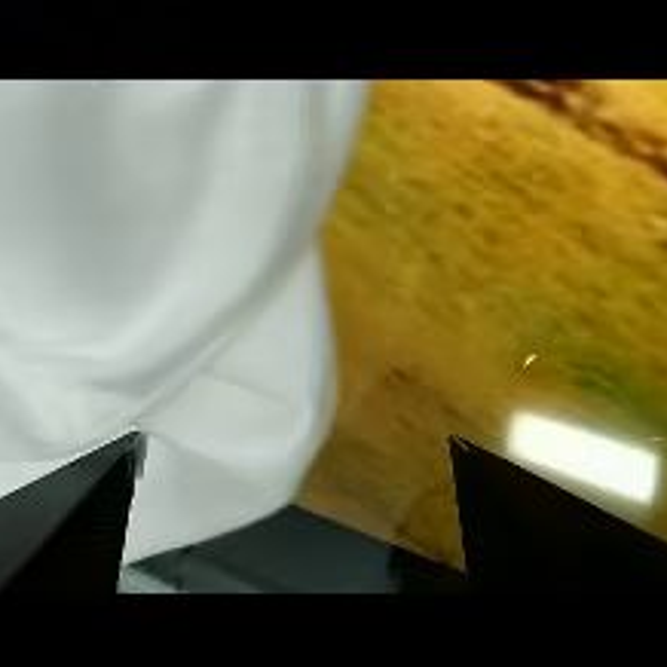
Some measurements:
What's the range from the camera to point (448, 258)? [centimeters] About 14.5 cm.
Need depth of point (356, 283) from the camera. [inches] Point (356, 283) sits about 6.2 in away.
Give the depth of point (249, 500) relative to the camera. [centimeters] It's 18.1 cm away.
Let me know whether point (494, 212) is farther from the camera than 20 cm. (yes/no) no
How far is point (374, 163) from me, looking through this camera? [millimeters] The camera is 143 mm from point (374, 163).
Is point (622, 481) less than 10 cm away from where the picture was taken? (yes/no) no
